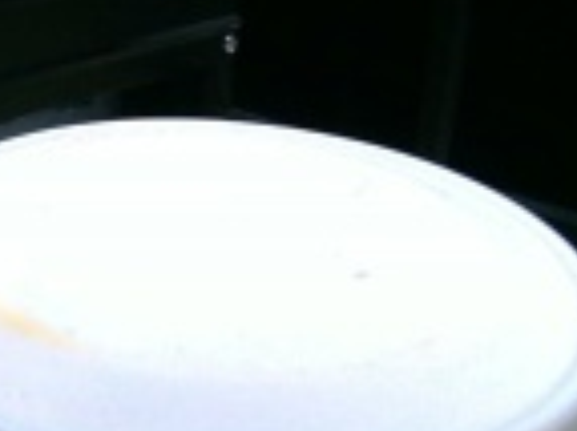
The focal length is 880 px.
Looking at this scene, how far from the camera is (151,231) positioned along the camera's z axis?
0.079 meters

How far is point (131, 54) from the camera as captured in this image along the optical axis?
15.11 inches

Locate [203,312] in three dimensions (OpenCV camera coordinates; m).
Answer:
(-0.007, 0.008, 0.069)

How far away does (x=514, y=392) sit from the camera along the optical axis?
6.5cm

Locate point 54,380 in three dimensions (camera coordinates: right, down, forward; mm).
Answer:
(-16, 12, 59)

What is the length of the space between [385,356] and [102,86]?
0.329 meters

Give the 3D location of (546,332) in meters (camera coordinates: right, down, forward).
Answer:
(0.019, 0.009, 0.073)

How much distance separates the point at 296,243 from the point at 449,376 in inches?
0.80

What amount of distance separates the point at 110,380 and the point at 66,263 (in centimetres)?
1.6

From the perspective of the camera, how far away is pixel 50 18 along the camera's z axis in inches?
13.60

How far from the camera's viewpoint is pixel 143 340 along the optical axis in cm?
6.5

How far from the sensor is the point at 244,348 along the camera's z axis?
0.215 feet

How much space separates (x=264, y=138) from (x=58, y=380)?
0.048 m

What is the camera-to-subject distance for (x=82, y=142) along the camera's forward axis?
3.73 inches

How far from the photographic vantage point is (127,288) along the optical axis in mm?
71

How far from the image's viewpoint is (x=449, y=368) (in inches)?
2.63

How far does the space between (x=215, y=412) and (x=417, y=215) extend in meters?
0.036

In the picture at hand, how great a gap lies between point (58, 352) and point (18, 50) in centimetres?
29.9
